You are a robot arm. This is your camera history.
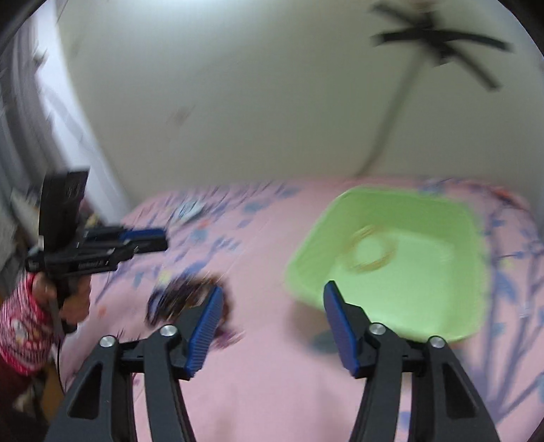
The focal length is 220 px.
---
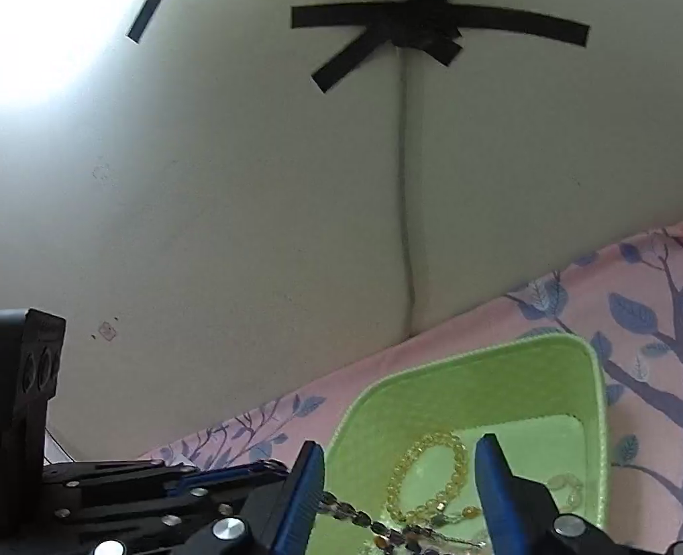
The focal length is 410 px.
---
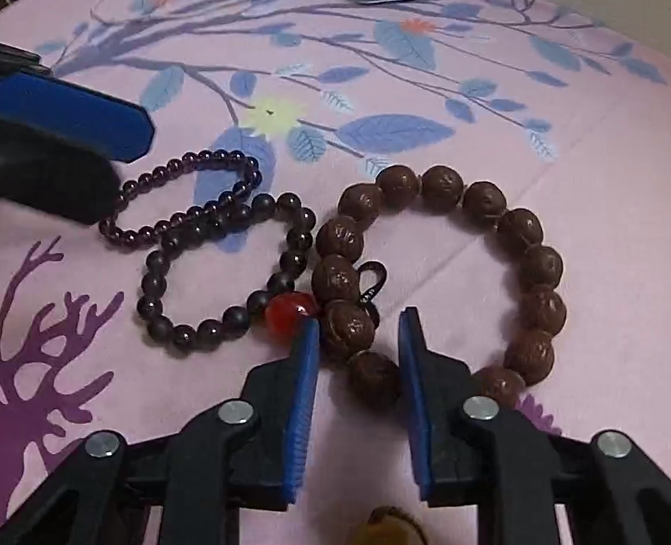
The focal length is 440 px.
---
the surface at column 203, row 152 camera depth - 184 mm
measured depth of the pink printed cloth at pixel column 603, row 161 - 185 mm
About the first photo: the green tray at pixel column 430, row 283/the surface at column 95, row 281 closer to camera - the green tray at pixel column 430, row 283
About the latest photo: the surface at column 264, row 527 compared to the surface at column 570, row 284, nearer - the surface at column 264, row 527
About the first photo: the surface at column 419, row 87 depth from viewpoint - 214 mm
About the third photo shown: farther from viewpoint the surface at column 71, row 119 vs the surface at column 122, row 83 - the surface at column 122, row 83
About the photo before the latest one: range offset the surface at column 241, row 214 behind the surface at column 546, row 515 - 293 mm
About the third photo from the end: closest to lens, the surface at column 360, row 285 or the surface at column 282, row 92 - the surface at column 360, row 285
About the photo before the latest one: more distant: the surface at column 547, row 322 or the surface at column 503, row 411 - the surface at column 547, row 322
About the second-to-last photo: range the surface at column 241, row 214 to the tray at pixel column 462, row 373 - 235 mm
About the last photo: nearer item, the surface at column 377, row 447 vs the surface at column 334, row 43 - the surface at column 377, row 447
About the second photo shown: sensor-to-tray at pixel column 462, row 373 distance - 249 mm
